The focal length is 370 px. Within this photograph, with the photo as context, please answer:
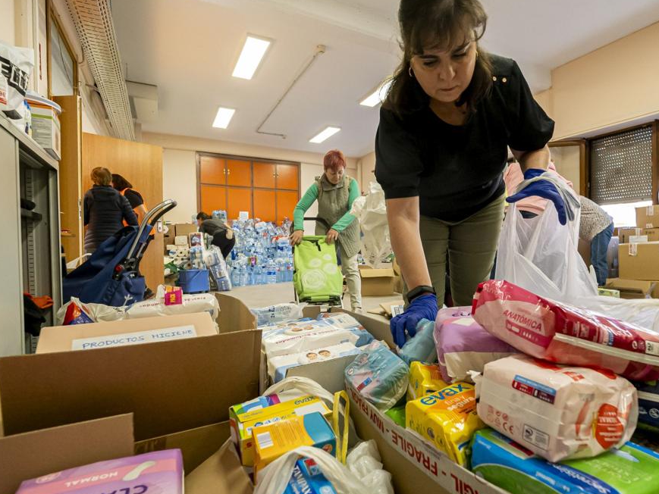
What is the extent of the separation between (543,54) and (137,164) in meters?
5.29

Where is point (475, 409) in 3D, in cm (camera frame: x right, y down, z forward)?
(22, 25, 53)

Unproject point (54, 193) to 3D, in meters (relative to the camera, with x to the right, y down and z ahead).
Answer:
(-1.27, -0.24, 1.93)

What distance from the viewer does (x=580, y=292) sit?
0.88 metres

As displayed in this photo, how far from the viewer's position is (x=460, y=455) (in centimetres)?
48

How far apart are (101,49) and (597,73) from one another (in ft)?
18.0

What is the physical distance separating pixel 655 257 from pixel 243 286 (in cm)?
568

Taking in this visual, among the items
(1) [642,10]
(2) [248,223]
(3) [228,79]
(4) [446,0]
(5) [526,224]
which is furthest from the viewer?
(2) [248,223]

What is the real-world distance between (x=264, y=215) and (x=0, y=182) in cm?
785

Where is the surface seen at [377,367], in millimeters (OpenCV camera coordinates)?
(107, 263, 788)

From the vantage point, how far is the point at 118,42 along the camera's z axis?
4.51 metres

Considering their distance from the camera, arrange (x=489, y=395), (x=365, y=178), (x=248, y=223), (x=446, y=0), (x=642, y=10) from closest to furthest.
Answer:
(x=489, y=395) → (x=446, y=0) → (x=642, y=10) → (x=248, y=223) → (x=365, y=178)

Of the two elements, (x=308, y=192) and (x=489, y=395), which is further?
(x=308, y=192)

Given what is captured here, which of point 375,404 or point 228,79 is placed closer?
point 375,404

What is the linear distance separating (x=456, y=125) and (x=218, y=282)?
486 centimetres

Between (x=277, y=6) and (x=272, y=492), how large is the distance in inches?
153

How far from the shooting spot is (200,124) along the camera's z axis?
24.4ft

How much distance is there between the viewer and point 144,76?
5.44 metres

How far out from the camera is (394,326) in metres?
0.91

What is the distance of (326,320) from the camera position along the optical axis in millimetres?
1310

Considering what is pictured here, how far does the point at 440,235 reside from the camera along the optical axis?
1.30 m

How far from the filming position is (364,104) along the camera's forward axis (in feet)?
20.0
